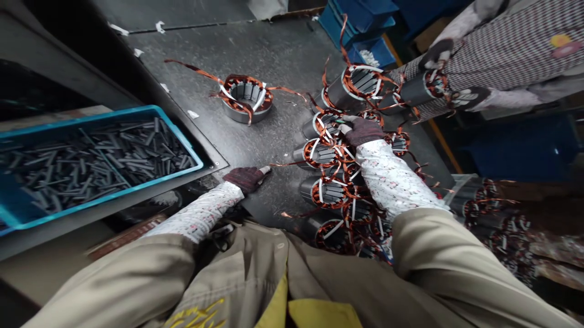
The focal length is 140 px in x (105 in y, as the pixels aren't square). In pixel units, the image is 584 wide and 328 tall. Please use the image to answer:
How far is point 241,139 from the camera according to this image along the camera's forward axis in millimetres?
441

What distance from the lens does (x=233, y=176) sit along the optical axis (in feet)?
1.262

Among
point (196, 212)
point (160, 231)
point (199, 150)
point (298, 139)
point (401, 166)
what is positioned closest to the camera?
point (160, 231)

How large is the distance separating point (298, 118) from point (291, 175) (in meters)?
0.271

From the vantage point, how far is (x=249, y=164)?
1.476ft

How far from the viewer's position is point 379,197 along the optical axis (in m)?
0.323

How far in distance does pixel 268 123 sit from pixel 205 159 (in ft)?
0.796

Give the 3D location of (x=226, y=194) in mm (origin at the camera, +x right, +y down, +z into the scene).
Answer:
(-157, 97, 352)

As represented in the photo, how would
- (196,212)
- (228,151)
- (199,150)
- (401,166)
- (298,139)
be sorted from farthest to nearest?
(298,139), (228,151), (199,150), (401,166), (196,212)

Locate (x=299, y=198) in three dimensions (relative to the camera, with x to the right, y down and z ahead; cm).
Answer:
(3.5, 15.6, 49.3)

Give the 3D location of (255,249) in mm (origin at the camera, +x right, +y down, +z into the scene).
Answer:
(-61, 202, 255)

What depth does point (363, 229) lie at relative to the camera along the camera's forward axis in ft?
1.491

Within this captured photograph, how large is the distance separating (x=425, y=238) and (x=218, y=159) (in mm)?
470

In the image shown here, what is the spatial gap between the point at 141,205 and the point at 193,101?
0.964 meters

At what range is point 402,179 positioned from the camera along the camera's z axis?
29.2 cm

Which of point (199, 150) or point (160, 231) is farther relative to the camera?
point (199, 150)

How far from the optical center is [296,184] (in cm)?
49.1

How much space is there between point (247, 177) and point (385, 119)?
73.1 centimetres

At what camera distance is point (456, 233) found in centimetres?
19.7

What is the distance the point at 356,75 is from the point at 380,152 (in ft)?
0.980

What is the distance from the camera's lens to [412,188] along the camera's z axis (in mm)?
278

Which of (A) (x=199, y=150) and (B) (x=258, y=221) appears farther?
(B) (x=258, y=221)
